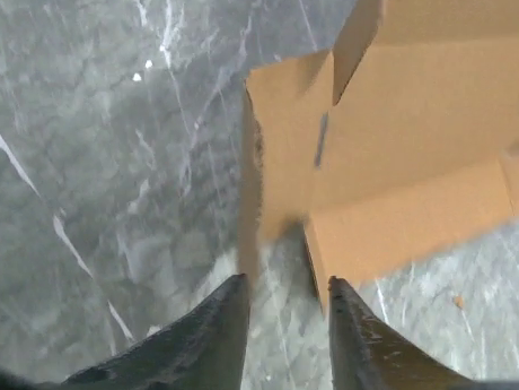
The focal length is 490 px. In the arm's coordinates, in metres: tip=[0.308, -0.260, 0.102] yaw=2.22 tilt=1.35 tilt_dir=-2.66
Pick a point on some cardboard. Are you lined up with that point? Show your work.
Cardboard: pixel (483, 72)
Where the gripper would land if lowered vertically: (177, 329)
Error right in the picture ~ 0.132 m
Error up in the picture ~ 0.151 m
Picture right, in the arm's axes = (cos(yaw), sin(yaw)) = (cos(2.22), sin(2.22)) = (-0.605, 0.797)
Picture up, in the arm's axes = (-sin(yaw), cos(yaw)) = (-0.797, -0.605)
Move = error right * picture right + error up * picture up = 0.132 * (-0.605, 0.797) + 0.151 * (-0.797, -0.605) = (-0.200, 0.014) m
Target = tip + move = (0.308, -0.260) + (-0.200, 0.014) = (0.108, -0.246) m
Length of the move = sqrt((-0.200)**2 + 0.014**2) = 0.200 m
Lined up (within 0.02 m)? 0.200 >= 0.02, so no
